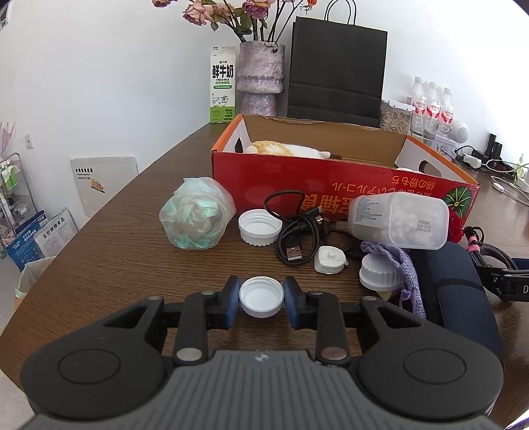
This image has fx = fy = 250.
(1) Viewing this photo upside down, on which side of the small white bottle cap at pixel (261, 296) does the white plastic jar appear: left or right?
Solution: left
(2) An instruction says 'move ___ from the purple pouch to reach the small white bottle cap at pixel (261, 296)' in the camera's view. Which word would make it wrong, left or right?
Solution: right
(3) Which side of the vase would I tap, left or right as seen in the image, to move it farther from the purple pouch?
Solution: right
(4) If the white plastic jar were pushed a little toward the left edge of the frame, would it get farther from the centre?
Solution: no
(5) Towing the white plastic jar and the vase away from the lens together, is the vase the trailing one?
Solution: no
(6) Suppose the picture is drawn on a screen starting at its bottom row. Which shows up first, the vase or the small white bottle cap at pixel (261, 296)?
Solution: the small white bottle cap
